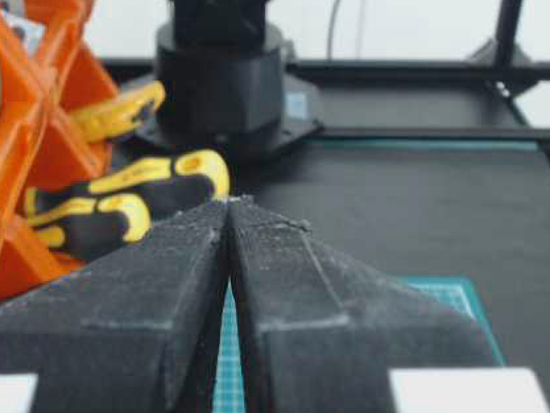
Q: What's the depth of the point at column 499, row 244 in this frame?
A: 64.5 centimeters
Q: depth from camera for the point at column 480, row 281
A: 60.5 centimeters
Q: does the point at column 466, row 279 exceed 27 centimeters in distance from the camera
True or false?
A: True
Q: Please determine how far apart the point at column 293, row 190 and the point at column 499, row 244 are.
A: 16.8 centimeters
